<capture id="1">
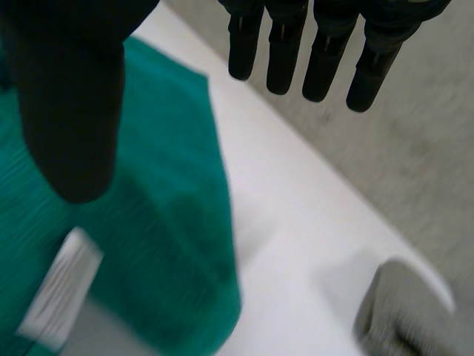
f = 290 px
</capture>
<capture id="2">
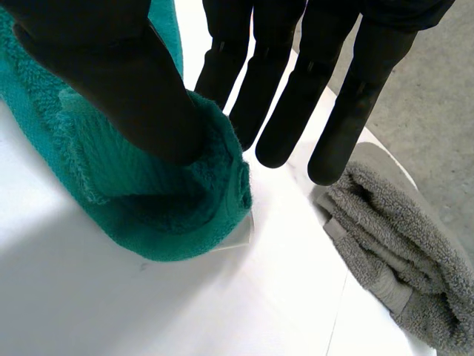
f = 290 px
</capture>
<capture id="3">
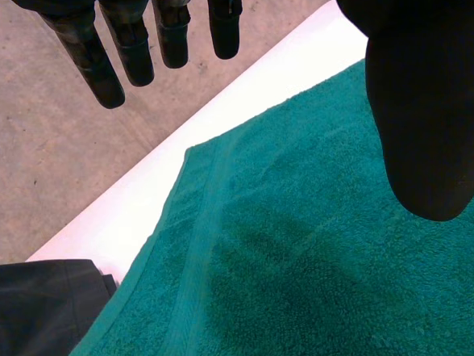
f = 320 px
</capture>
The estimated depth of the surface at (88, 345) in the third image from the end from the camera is 17.7 centimeters.
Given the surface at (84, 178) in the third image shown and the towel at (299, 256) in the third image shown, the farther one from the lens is the surface at (84, 178) in the third image shown.
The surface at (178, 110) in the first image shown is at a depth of 42.3 centimeters.
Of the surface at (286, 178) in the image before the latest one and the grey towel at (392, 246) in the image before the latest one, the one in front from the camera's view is the grey towel at (392, 246) in the image before the latest one.
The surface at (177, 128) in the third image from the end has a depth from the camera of 38.8 centimeters.
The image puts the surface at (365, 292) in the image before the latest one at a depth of 27.5 centimeters.
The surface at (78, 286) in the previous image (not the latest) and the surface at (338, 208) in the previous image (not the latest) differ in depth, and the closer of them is the surface at (78, 286) in the previous image (not the latest).
